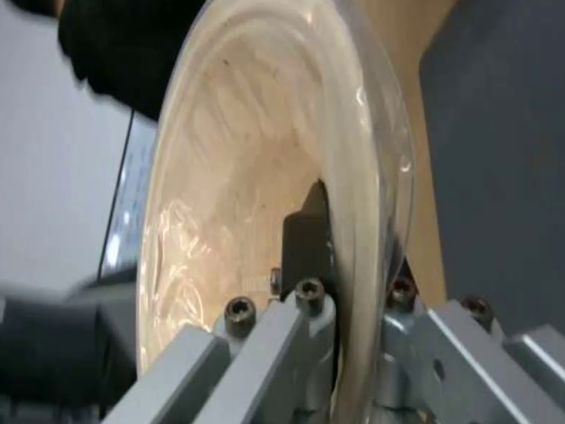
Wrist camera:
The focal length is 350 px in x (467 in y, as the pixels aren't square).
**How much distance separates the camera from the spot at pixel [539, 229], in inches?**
10.9 inches

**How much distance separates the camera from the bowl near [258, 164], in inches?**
7.1 inches

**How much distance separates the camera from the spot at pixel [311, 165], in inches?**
6.3 inches

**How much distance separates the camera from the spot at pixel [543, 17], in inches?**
11.5 inches

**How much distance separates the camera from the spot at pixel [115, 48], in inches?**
34.3 inches

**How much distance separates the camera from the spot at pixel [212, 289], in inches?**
7.3 inches

